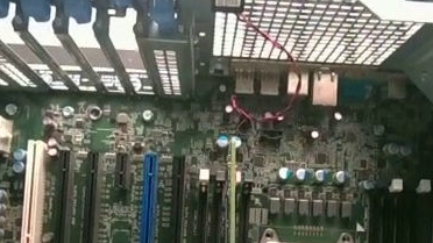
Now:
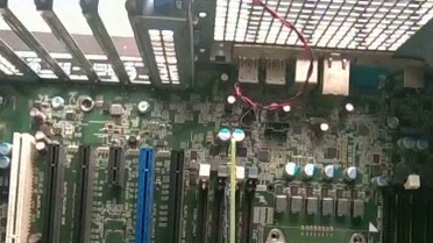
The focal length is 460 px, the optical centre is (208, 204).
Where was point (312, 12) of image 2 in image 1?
[301, 32]
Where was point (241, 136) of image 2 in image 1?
[238, 143]
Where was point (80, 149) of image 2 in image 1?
[89, 155]
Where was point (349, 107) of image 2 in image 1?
[338, 116]
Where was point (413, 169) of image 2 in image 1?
[398, 173]
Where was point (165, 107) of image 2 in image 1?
[168, 116]
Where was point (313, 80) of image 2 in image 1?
[304, 92]
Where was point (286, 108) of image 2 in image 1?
[280, 117]
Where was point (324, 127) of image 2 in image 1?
[314, 134]
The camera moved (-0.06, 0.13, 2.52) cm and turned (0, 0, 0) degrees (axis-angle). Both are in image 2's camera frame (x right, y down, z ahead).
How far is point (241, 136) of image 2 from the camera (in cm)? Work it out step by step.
Same point in image 1: (238, 143)
Lens distortion: small
Corrected for the turn = (238, 143) rotated by (0, 0, 0) degrees = (238, 143)
Parallax in y = 143 - 136 = 7 px, too small to triangulate
Depth by eye ≈ 30.3 cm
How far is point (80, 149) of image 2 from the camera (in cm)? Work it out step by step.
Same point in image 1: (89, 155)
Lens distortion: small
Corrected for the turn = (89, 155) rotated by (0, 0, 0) degrees = (89, 155)
Parallax in x = 89 - 80 = 9 px, too small to triangulate
Depth by eye ≈ 30.1 cm
